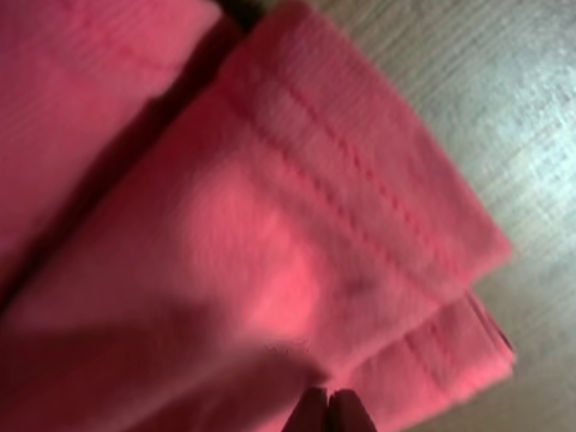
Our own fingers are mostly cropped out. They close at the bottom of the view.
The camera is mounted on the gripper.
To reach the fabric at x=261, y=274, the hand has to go left.
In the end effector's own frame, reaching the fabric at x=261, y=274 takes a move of 13 mm to the left, 29 mm up and 7 mm forward.
